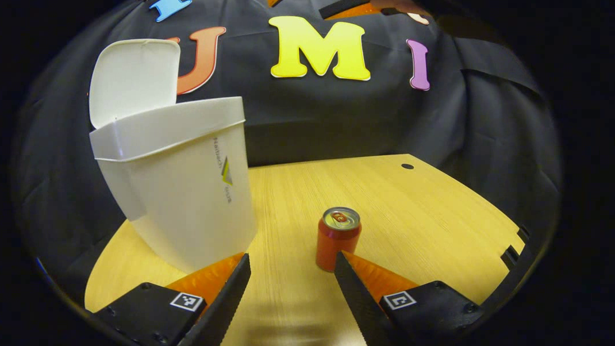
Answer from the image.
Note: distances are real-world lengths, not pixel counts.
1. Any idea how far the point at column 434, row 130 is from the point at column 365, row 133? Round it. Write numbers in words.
thirty-eight centimetres
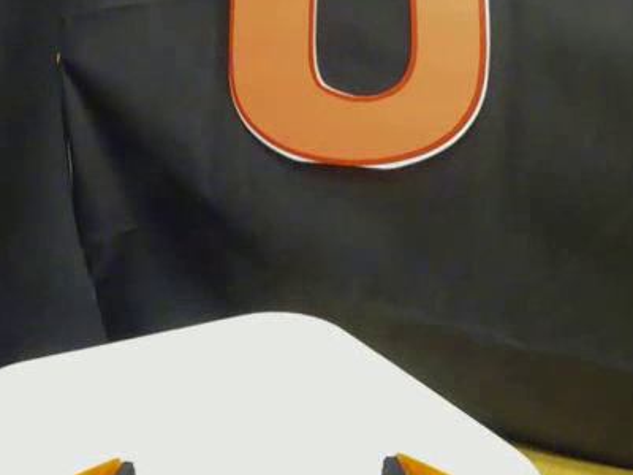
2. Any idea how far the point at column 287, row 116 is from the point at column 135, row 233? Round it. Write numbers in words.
thirty-one centimetres
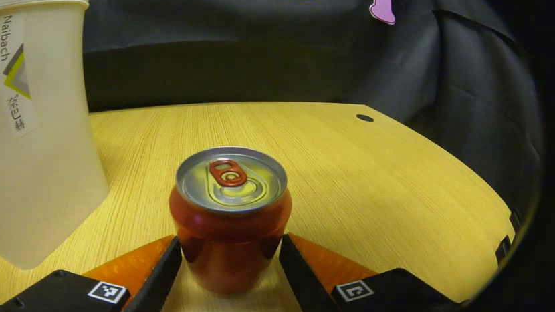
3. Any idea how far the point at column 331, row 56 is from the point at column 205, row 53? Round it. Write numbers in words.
thirty-four centimetres
